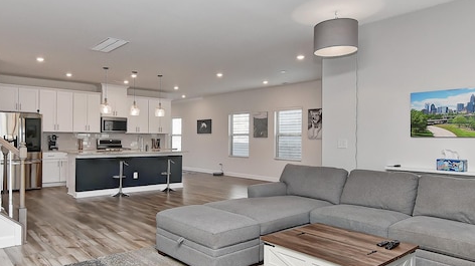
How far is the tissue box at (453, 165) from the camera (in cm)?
361.3
